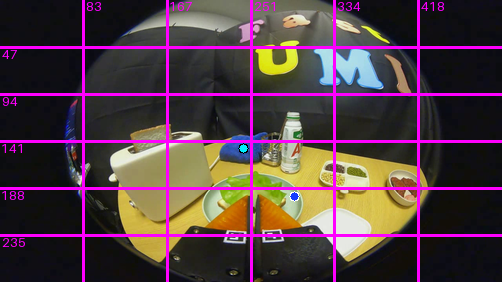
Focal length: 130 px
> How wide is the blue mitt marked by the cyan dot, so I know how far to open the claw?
~0.159 meters
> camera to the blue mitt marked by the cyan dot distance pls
~0.467 meters
